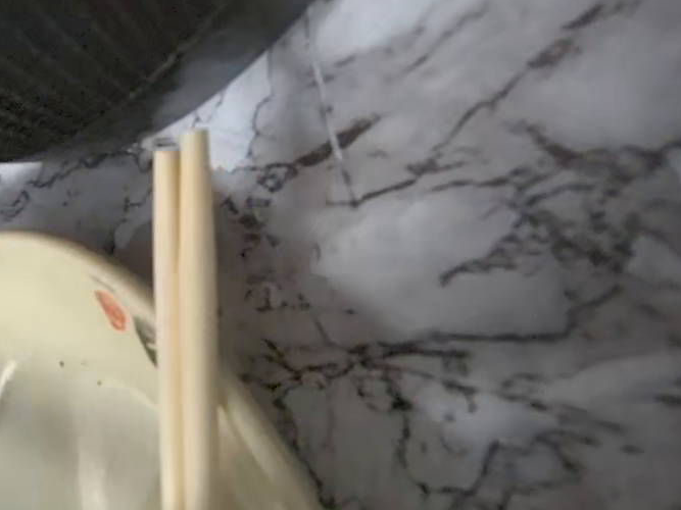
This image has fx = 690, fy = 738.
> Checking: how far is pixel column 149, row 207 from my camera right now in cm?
approx. 12.2 cm
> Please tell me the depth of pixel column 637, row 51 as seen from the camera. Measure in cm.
approx. 8.3 cm
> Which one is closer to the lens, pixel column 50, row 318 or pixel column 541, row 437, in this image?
pixel column 541, row 437
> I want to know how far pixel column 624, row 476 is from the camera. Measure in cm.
approx. 8.8 cm
